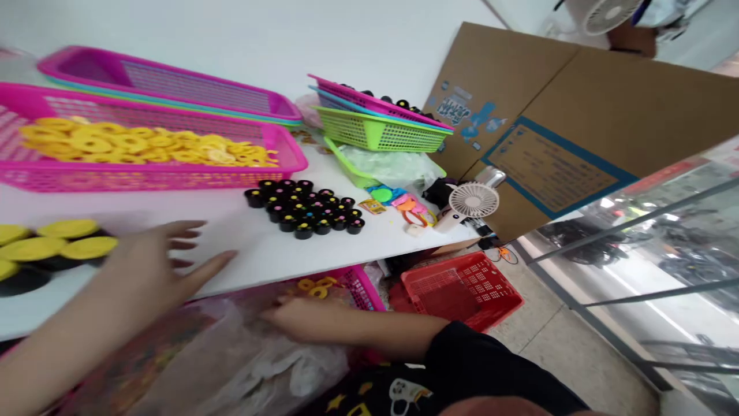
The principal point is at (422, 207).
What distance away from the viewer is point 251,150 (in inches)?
17.28

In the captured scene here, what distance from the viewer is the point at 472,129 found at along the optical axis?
2.039 feet

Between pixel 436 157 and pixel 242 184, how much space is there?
663 mm

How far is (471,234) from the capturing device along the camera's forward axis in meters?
0.56

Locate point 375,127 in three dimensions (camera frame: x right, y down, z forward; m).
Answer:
(-0.099, -0.224, 0.384)

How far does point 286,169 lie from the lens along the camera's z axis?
1.289 ft

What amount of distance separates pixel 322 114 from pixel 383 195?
11.75 inches

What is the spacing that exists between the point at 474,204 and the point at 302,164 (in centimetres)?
38.9

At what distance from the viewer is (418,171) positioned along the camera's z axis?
1.686 feet

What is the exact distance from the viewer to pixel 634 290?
3.03 meters

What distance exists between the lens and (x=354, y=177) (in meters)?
0.50

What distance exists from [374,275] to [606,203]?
841.9cm

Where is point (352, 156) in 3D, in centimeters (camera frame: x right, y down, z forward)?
(-17.9, -17.3, 46.4)

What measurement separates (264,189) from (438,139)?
1.545 feet

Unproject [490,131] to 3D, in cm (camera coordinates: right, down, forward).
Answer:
(20.7, -31.1, 55.9)

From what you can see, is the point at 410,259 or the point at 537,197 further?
the point at 410,259

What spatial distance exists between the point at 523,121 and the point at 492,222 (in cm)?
40.5

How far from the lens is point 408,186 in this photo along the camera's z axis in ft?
1.80

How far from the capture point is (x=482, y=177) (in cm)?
42.1

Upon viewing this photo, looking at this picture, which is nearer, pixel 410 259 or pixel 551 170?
pixel 551 170
